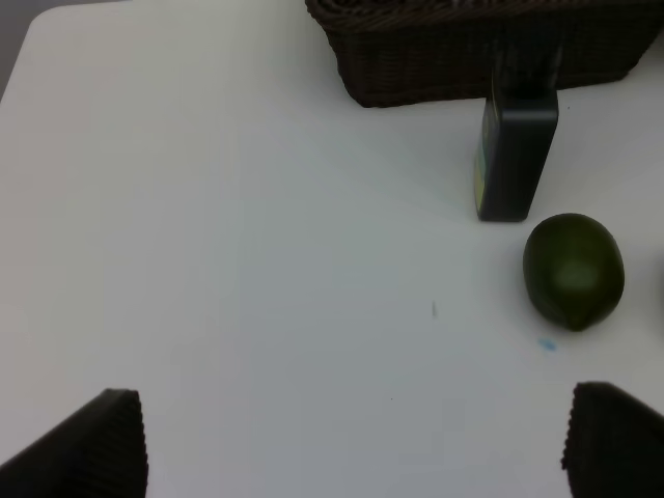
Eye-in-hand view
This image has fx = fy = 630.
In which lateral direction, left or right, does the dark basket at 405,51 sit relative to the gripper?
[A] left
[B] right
B
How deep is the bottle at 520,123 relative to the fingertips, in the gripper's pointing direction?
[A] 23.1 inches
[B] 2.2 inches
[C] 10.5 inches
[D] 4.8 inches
C
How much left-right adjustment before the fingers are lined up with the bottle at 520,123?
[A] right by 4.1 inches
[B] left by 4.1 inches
A
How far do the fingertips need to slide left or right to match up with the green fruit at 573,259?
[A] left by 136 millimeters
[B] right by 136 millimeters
B
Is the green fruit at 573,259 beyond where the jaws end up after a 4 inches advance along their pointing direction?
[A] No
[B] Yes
B
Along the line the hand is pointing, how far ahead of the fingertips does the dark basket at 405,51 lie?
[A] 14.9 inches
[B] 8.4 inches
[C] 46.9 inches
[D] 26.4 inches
A
